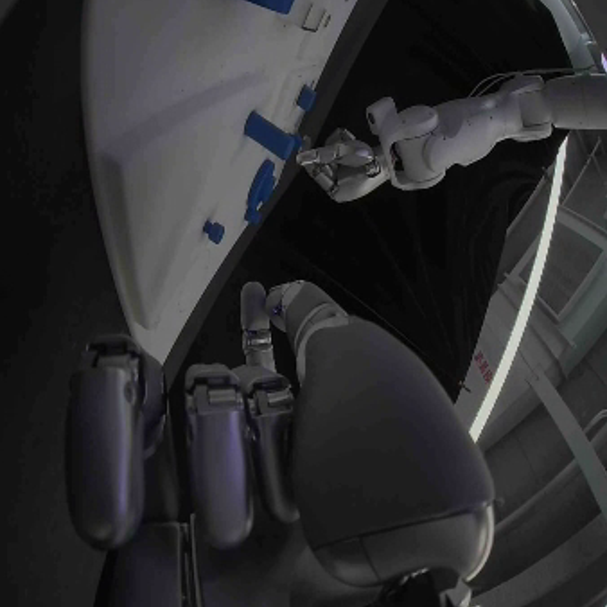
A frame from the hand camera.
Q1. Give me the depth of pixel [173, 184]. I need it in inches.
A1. 4.1 inches

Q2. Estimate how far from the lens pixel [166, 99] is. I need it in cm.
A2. 8.7 centimetres

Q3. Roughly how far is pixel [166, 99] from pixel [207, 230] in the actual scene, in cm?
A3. 9.3 centimetres

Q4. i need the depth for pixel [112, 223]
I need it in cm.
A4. 8.5 centimetres

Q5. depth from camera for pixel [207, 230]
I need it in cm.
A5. 17.5 centimetres

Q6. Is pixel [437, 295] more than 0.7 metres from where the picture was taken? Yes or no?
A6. yes

